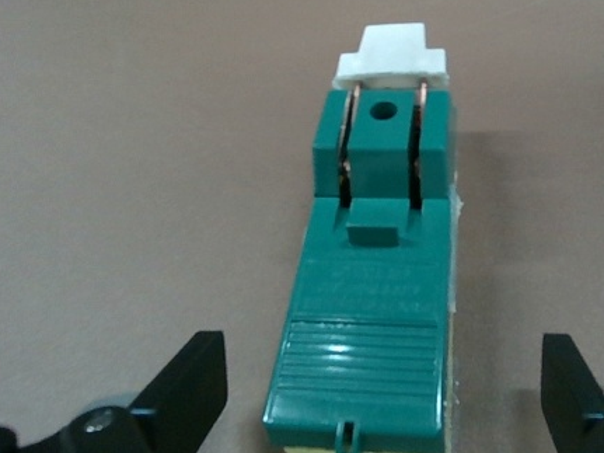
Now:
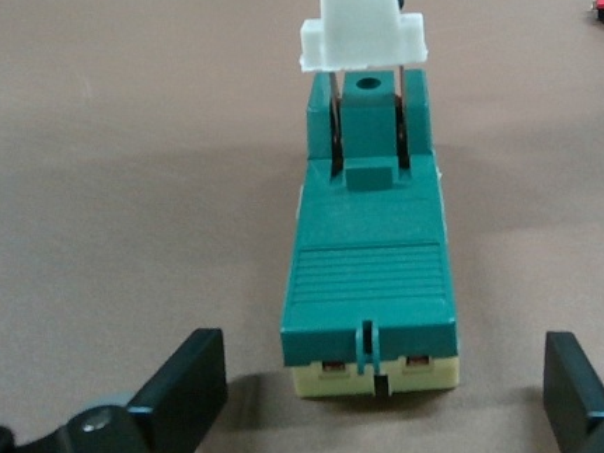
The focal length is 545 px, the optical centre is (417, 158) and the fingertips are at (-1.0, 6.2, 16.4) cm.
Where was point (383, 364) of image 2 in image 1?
[368, 451]
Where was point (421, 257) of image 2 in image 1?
[415, 342]
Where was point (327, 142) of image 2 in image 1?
[335, 178]
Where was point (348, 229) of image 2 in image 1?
[344, 297]
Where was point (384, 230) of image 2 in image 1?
[382, 303]
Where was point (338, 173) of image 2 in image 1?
[344, 212]
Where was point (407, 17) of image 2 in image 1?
[431, 52]
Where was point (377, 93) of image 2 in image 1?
[392, 126]
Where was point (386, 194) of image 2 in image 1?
[389, 253]
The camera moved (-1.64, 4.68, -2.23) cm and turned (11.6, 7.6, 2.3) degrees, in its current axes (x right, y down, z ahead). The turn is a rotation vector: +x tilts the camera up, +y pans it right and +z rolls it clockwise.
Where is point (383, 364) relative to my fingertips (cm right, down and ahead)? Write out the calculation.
Same point in image 1: (368, 451)
Lens distortion: small
Corrected for the turn = (368, 451) rotated by (-11.6, -7.6, -2.3) degrees = (297, 626)
Parallax in y = 626 − 364 = 262 px
Pixels from centre = 626 − 158 = 468 px
Depth = (focal length × move down − pixels from centre × move ahead) / parallax = (545 × 4.68 − 468 × (-2.23)) / 262 = (2550.6 − (-1043.64)) / 262 = 3594.24 / 262 = 13.7 cm
Right of the camera = (x − centre x) × depth / focal length = (383 − 417) × 13.7 / 545 = -0.9 cm
Down from the camera = (y − centre y) × depth / focal length = (364 − 158) × 13.7 / 545 = 5.2 cm
Offset = (right, down, depth) − fingertips = (-0.9, 5.2, 13.7) − (-1.0, 6.2, 16.4) = (0.1, -1.0, -2.7) cm
Would the fingertips close on that exact spot? maybe
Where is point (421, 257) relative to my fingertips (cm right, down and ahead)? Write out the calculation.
Same point in image 1: (415, 342)
Lens distortion: small
Corrected for the turn = (415, 342) rotated by (-11.6, -7.6, -2.3) degrees = (349, 480)
Parallax in y = 480 − 257 = 223 px
Pixels from centre = 480 − 158 = 322 px
Depth = (focal length × move down − pixels from centre × move ahead) / parallax = (545 × 4.68 − 322 × (-2.23)) / 223 = (2550.6 − (-718.06)) / 223 = 3268.66 / 223 = 14.7 cm
Right of the camera = (x − centre x) × depth / focal length = (421 − 417) × 14.7 / 545 = 0.1 cm
Down from the camera = (y − centre y) × depth / focal length = (257 − 158) × 14.7 / 545 = 2.7 cm
Offset = (right, down, depth) − fingertips = (0.1, 2.7, 14.7) − (-1.0, 6.2, 16.4) = (1.1, -3.5, -1.7) cm
Would the fingertips close on that exact spot? no
